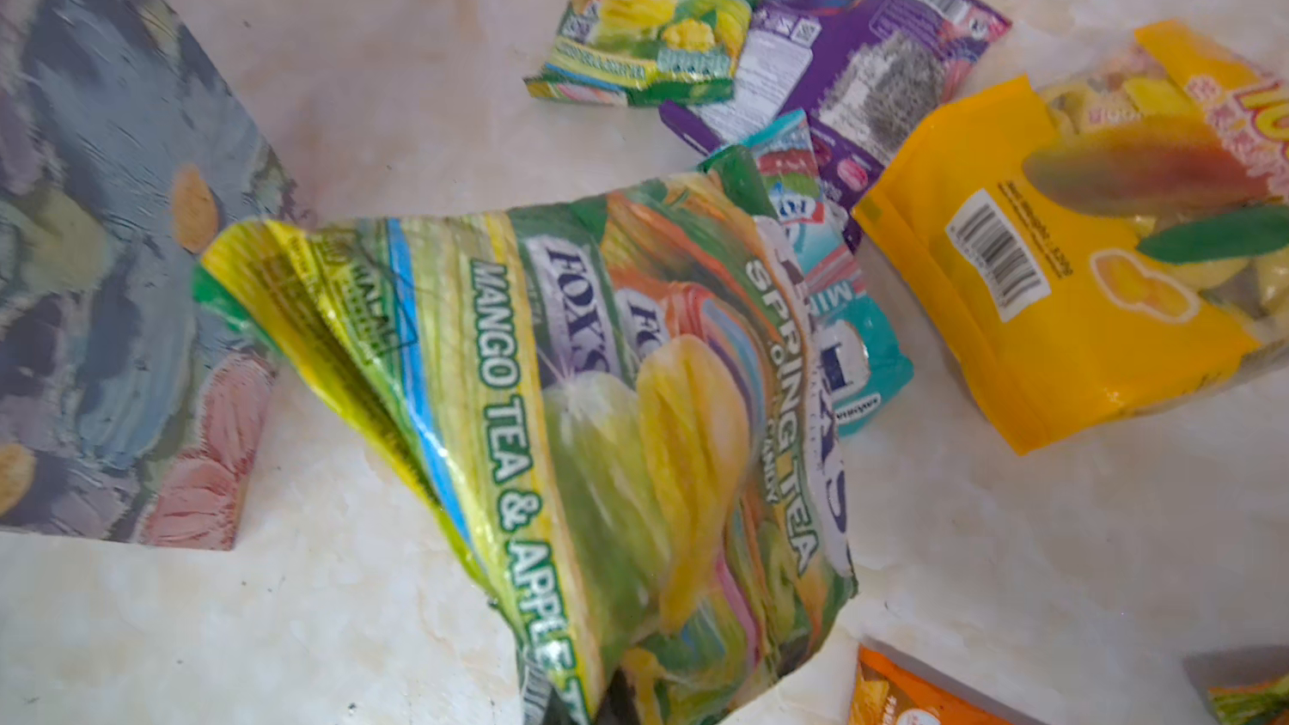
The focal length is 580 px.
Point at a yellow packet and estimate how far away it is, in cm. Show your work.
Pixel: (1141, 233)
Edge pixels: (1092, 73), (1215, 387)
Span in pixels = √((1215 - 1092)² + (387 - 73)²) = 337 px
Physical span ≈ 13.1 cm
Depth = focal length · physical span / span in pixels = 580 · 13.1 / 337 = 22.5 cm
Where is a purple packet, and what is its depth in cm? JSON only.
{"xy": [866, 43], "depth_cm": 30.7}
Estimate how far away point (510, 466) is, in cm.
7.9
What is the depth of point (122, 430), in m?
0.238
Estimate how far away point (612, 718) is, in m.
0.078
